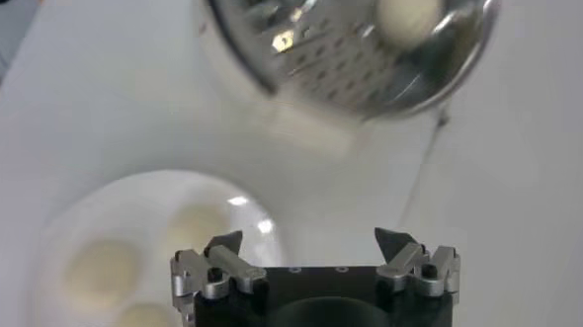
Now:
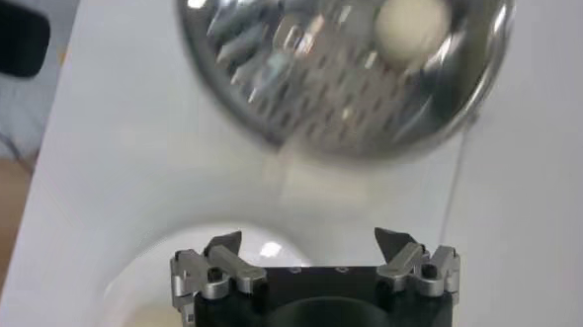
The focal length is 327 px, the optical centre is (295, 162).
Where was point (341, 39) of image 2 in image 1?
[344, 6]
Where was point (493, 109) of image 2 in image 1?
[461, 117]
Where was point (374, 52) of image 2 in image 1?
[373, 26]
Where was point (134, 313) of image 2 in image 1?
[88, 247]
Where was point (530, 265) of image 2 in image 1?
[470, 266]
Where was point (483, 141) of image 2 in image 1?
[448, 145]
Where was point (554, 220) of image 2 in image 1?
[496, 229]
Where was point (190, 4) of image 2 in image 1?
out of view
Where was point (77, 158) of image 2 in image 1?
[55, 76]
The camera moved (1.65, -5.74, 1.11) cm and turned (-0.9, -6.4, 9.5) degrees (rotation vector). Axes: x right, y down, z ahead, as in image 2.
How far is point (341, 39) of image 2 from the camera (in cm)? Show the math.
In image 1: (344, 6)
Lens distortion: small
Corrected for the turn = (344, 6) rotated by (0.9, 6.4, -9.5) degrees = (355, -13)
Parallax in y = -13 - 39 = -52 px
Pixels from centre = -13 - 162 = -175 px
Depth = (focal length * move down - pixels from centre * move ahead) / parallax = (327 * (-5.74) - (-175) * 1.11) / (-52) = (-1876.98 - (-194.25)) / (-52) = -1682.73 / (-52) = 32.4 cm
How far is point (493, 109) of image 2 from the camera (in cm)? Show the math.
In image 1: (461, 117)
Lens distortion: small
Corrected for the turn = (461, 117) rotated by (0.9, 6.4, -9.5) degrees = (499, 77)
Parallax in y = 77 - 109 = -32 px
Pixels from centre = 77 - 162 = -85 px
Depth = (focal length * move down - pixels from centre * move ahead) / parallax = (327 * (-5.74) - (-85) * 1.11) / (-32) = (-1876.98 - (-94.35)) / (-32) = -1782.63 / (-32) = 55.7 cm
